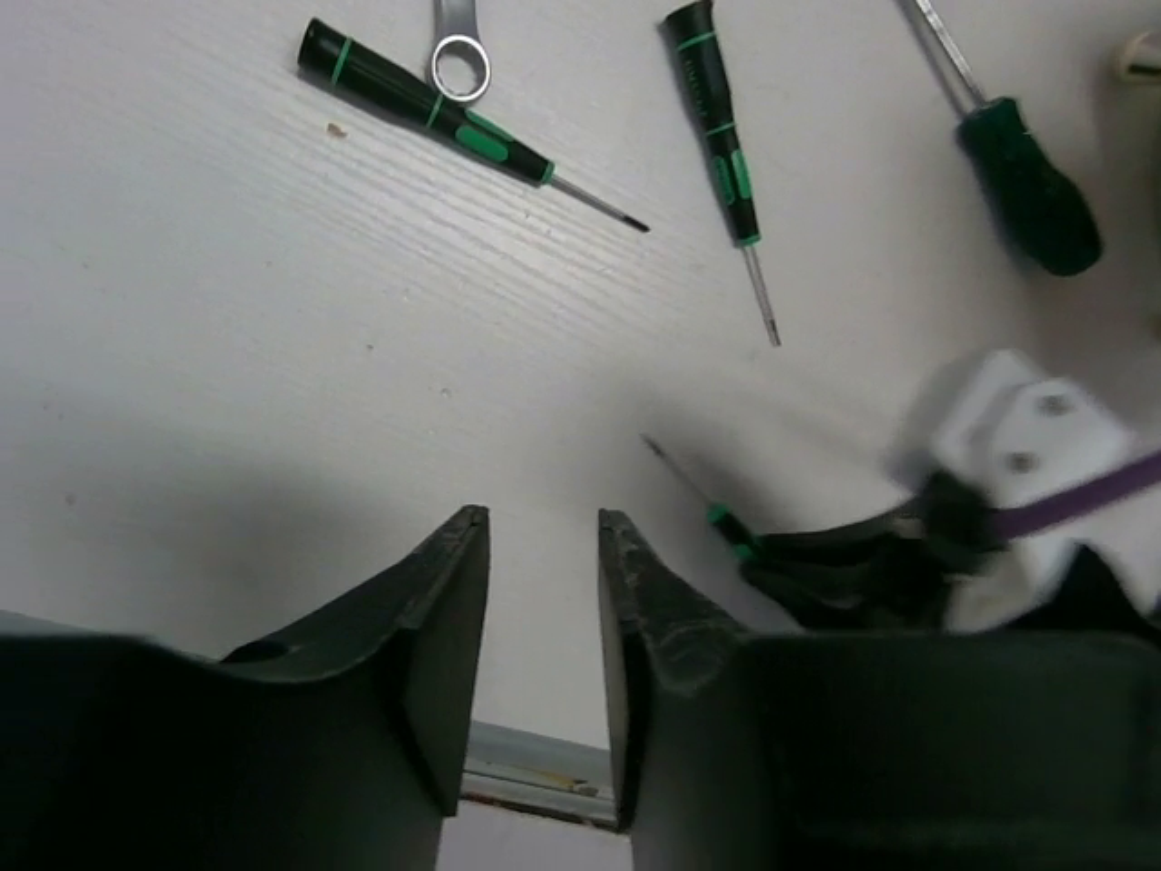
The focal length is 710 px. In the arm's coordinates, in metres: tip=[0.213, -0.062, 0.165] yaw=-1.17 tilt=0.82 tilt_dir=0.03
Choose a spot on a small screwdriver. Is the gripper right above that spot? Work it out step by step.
Small screwdriver: pixel (1045, 216)
Going straight down, the gripper lands at: (420, 436)
Gap right in the image ≈ 0.298 m
Gap up in the image ≈ 0.100 m
Image right, in the arm's axes = (cos(yaw), sin(yaw)) = (cos(-1.17), sin(-1.17)) = (0.390, -0.921)
Image up, in the arm's axes = (-sin(yaw), cos(yaw)) = (0.921, 0.390)
Move = gap right × image right + gap up × image up = 0.298 × (0.390, -0.921) + 0.100 × (0.921, 0.390) = (0.208, -0.235) m
Goal = tip + move = (0.213, -0.062) + (0.208, -0.235) = (0.421, -0.297) m
Distance to move = √(0.208² + (-0.235)²) = 0.314 m
Lined up (within 0.02 m)? 0.314 ≥ 0.02, so no
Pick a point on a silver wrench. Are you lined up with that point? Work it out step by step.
Silver wrench: pixel (458, 31)
Going straight down, the gripper lands at: (420, 436)
Gap right in the image ≈ 0.016 m
Gap up in the image ≈ 0.153 m
Image right, in the arm's axes = (cos(yaw), sin(yaw)) = (cos(-1.17), sin(-1.17)) = (0.390, -0.921)
Image up, in the arm's axes = (-sin(yaw), cos(yaw)) = (0.921, 0.390)
Move = gap right × image right + gap up × image up = 0.016 × (0.390, -0.921) + 0.153 × (0.921, 0.390) = (0.147, 0.045) m
Goal = tip + move = (0.213, -0.062) + (0.147, 0.045) = (0.360, -0.017) m
Distance to move = √(0.147² + 0.045²) = 0.154 m
Lined up (within 0.02 m)? 0.154 ≥ 0.02, so no
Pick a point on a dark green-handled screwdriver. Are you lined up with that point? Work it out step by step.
Dark green-handled screwdriver: pixel (332, 55)
Going straight down, the gripper lands at: (420, 436)
Gap right in the image ≈ -0.030 m
Gap up in the image ≈ 0.135 m
Image right, in the arm's axes = (cos(yaw), sin(yaw)) = (cos(-1.17), sin(-1.17)) = (0.390, -0.921)
Image up, in the arm's axes = (-sin(yaw), cos(yaw)) = (0.921, 0.390)
Move = gap right × image right + gap up × image up = -0.030 × (0.390, -0.921) + 0.135 × (0.921, 0.390) = (0.113, 0.080) m
Goal = tip + move = (0.213, -0.062) + (0.113, 0.080) = (0.326, 0.018) m
Distance to move = √(0.113² + 0.080²) = 0.138 m
Lined up (within 0.02 m)? 0.138 ≥ 0.02, so no
